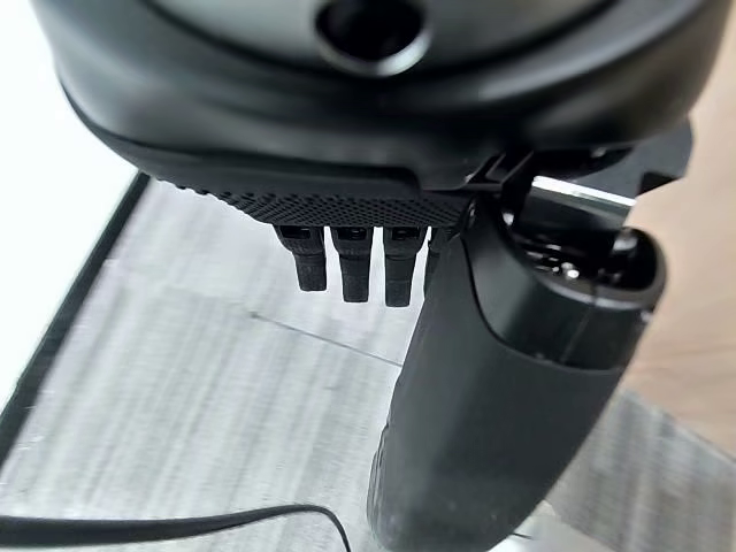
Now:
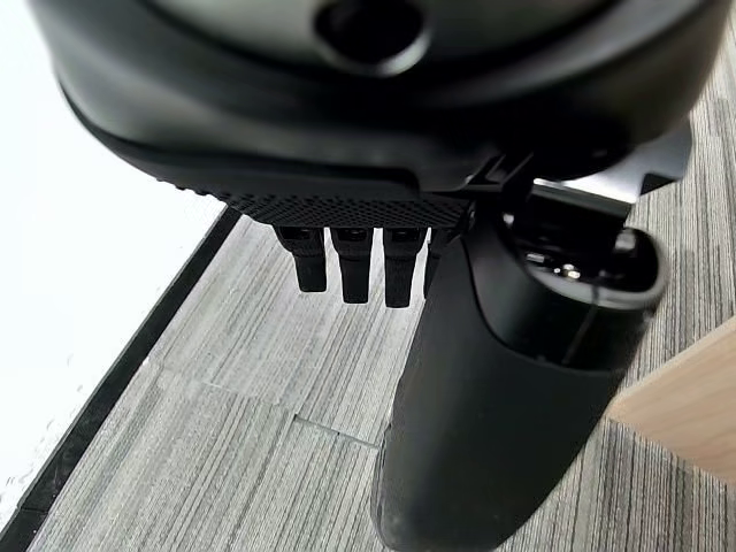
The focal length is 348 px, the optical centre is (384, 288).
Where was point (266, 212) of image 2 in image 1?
on the gripper
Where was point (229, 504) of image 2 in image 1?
[195, 385]
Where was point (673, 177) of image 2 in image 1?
on the gripper
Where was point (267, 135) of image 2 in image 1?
on the gripper
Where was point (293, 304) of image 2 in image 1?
hidden
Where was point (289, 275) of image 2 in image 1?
hidden
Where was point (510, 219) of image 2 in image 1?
on the gripper
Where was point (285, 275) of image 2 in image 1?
hidden
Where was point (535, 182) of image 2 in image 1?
on the gripper
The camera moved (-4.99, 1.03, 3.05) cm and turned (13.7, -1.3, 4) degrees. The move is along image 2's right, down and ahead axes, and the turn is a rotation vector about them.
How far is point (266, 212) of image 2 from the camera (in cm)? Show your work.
Match in image 1: it moves with the camera, so can't triangulate
Estimated depth ≈ 7.6 cm
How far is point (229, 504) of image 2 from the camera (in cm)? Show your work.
Match in image 1: (195, 385)
Lens distortion: small
With the camera's turn undone = (195, 385) rotated by (-13.7, 1.3, -4) degrees = (196, 496)
Shift in x = 196 - 229 = -33 px
Pixels from centre = 196 - 384 = -188 px
Depth = (focal length · move right - pixels from centre · move ahead) / shift = (348 · (-4.99) - (-188) · 3.05) / (-33) = (-1736.52 - (-573.4)) / (-33) = -1163.12 / (-33) = 35.2 cm
